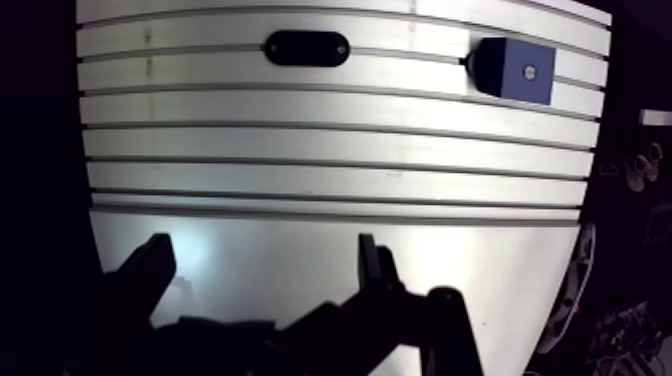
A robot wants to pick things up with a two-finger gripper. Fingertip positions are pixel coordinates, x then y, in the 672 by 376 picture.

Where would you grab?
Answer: [[506, 103], [514, 35]]

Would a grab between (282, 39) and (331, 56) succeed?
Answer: No

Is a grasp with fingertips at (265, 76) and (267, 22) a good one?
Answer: No

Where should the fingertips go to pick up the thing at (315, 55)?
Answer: [[306, 73], [307, 22]]

